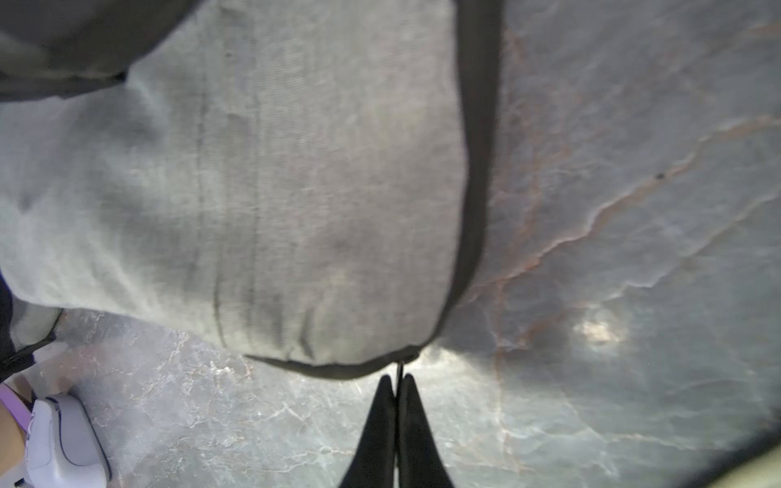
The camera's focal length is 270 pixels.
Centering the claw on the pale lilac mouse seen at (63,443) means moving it 0.309 m to the left and 0.187 m down.
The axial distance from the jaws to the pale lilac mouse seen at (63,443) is 0.086 m.
